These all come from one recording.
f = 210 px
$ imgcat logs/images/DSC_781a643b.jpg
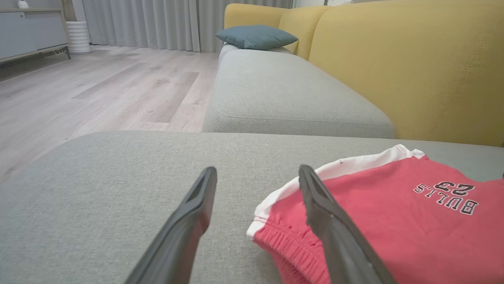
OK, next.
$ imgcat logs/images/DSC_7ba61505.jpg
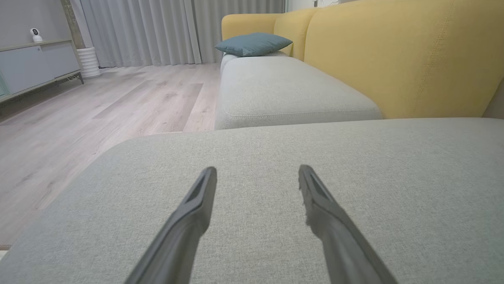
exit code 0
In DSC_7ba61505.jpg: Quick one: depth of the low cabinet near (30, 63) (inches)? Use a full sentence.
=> The z-distance from the camera to the low cabinet near (30, 63) is 72.7 inches.
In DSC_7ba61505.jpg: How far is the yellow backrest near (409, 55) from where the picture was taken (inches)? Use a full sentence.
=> From the lens, the yellow backrest near (409, 55) is about 24.4 inches away.
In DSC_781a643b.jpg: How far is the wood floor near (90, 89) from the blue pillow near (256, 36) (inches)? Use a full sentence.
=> Measured point to point, the wood floor near (90, 89) and the blue pillow near (256, 36) are 50.5 inches apart.
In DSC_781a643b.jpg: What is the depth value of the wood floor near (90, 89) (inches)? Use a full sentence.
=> The distance between the lens and the wood floor near (90, 89) is 61.3 inches.
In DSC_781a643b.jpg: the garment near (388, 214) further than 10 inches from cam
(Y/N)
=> N
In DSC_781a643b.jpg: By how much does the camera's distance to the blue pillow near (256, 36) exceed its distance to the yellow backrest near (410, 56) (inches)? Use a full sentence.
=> Along the viewing axis, the blue pillow near (256, 36) lies beyond the yellow backrest near (410, 56) by 35.6 inches.
